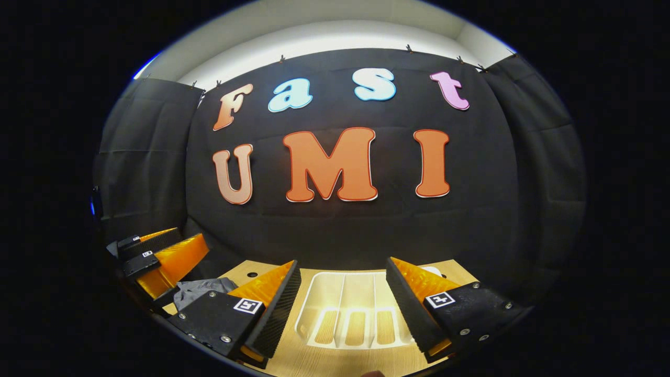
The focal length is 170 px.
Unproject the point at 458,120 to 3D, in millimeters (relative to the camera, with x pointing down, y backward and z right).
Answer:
(-365, -535, 546)

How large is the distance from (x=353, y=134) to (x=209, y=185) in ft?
2.740

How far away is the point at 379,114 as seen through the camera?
1.911 ft

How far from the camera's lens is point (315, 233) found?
702mm

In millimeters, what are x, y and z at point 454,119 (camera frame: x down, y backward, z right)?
(-365, -538, 518)

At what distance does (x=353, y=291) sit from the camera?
0.398 meters

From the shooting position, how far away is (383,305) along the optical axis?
0.385 metres

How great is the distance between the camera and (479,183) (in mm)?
558

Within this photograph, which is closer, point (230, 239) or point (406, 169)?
point (406, 169)

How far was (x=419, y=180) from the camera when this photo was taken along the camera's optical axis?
1.965 feet

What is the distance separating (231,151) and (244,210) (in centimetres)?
35.2

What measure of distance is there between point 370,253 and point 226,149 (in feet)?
3.003

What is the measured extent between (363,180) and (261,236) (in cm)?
57.2

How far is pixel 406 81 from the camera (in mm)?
542

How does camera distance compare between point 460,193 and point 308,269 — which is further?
point 308,269

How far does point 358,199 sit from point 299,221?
10.91 inches

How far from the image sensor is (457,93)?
514mm

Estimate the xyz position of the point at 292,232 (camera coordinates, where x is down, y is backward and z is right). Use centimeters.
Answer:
(19.9, -72.0, -19.6)

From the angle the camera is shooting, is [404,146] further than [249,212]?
No

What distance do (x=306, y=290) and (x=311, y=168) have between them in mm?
553

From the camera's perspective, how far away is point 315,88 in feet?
1.998
